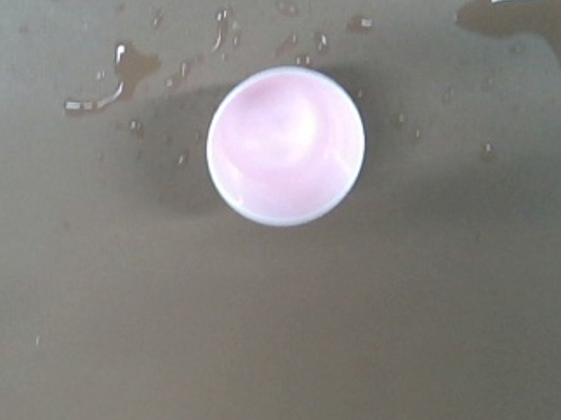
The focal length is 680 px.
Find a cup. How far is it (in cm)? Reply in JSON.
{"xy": [287, 143], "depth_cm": 37.6}
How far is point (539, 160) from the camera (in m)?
0.415
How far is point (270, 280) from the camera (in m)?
0.441
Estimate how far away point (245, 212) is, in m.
0.339
